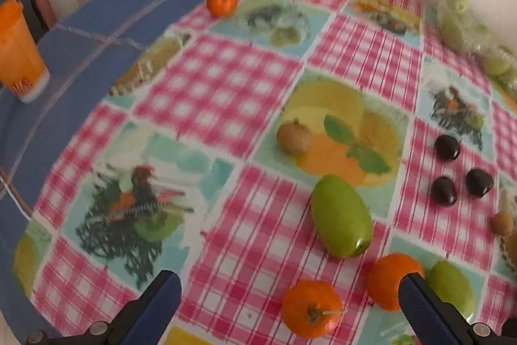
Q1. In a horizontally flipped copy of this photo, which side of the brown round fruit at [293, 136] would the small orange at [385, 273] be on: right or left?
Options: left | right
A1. left

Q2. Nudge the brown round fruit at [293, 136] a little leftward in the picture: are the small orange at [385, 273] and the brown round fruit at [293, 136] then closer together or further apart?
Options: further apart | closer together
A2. further apart

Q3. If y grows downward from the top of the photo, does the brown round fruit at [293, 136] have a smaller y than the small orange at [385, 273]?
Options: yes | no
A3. yes

